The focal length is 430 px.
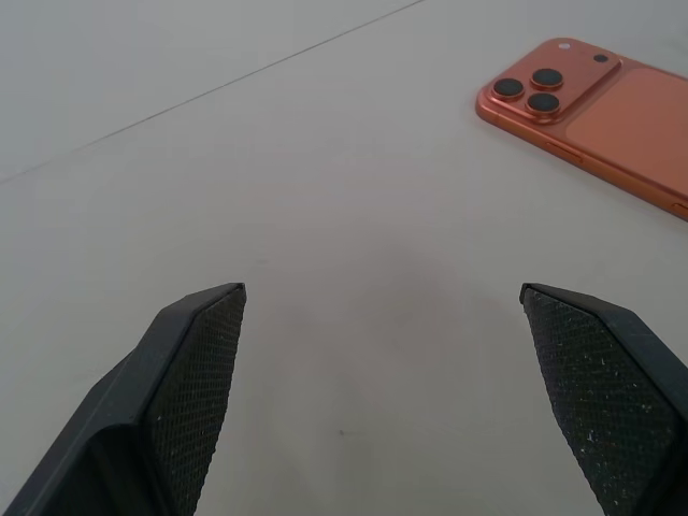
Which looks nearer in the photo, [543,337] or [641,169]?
[543,337]

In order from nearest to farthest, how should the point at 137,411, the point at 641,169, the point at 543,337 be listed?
the point at 137,411, the point at 543,337, the point at 641,169

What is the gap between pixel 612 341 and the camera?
2.70 inches

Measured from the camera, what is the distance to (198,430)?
2.74 inches

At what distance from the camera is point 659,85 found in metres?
0.196

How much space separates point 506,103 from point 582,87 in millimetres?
37

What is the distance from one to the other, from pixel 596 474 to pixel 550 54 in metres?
0.215

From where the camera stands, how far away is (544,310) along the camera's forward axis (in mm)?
93

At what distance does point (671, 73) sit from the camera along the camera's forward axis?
7.89 inches

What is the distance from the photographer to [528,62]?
8.48 inches

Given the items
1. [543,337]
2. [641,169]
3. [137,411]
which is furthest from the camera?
[641,169]

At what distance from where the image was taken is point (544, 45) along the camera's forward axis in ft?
0.731

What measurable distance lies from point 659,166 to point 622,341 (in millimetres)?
138

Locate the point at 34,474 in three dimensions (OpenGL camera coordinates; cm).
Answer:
(-3.9, -2.7, -5.3)

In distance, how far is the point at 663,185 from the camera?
161 millimetres

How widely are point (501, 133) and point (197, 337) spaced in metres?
0.181

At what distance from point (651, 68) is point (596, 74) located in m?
0.028

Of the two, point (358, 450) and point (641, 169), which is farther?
point (641, 169)

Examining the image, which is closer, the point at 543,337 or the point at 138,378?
the point at 138,378

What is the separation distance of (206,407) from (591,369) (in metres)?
0.068

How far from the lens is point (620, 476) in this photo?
0.065 meters

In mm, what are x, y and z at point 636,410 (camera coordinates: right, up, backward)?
(43, -22, -62)

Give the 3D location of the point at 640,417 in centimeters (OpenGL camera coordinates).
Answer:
(4.3, -2.3, -6.1)
